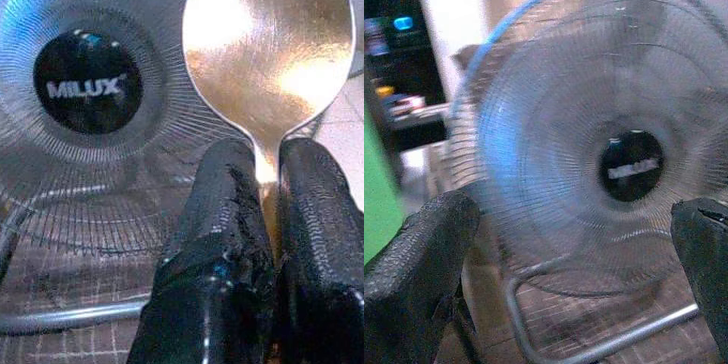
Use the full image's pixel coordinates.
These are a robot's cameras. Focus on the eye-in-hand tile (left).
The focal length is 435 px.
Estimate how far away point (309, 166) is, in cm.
7.9
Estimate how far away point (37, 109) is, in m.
0.356
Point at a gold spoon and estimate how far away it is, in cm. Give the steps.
Location: (268, 23)
Edge pixels: (183, 47), (330, 103)
Size in pixels = sqrt((330 - 183)^2 + (103 - 47)^2) = 157 px
True size ≈ 4.1 cm
Depth = focal length * true size / size in pixels = 435 * 4.1 / 157 = 11.4 cm
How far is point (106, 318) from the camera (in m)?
0.470
